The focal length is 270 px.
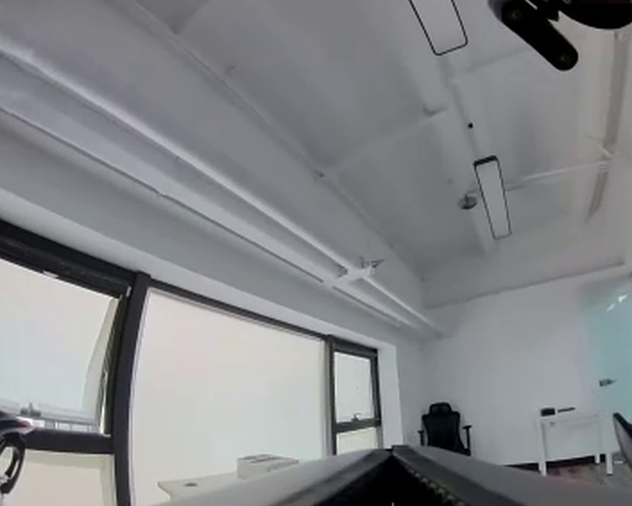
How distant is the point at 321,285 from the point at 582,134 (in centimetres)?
308.4

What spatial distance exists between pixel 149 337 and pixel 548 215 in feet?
14.527

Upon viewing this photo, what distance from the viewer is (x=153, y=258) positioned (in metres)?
1.339

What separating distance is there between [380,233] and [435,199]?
2.641 feet

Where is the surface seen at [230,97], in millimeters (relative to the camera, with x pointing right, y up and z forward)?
(-642, 1123, 1943)

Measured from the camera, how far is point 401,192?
292.5cm

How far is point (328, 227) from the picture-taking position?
8.027ft

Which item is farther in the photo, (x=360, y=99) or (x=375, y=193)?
(x=375, y=193)

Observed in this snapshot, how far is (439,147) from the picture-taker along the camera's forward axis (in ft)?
7.907

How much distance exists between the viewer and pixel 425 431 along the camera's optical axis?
2793 millimetres

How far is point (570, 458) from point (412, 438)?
203.7cm

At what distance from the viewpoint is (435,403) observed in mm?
3076

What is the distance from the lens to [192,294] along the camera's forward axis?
5.571 feet

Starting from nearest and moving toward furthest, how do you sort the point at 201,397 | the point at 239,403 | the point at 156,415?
the point at 156,415 < the point at 201,397 < the point at 239,403

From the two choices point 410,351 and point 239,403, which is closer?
point 239,403

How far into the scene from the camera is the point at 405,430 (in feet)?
8.212

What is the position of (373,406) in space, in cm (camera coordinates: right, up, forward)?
(60.4, -176.7, 272.9)

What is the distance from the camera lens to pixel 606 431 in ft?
4.883

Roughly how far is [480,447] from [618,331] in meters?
2.400

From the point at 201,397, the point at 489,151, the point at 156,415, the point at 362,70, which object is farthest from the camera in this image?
the point at 489,151

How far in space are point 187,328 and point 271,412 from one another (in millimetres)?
862

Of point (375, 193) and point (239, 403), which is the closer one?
point (239, 403)

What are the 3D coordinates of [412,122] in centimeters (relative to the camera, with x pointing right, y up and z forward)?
(74.6, 112.4, 214.5)
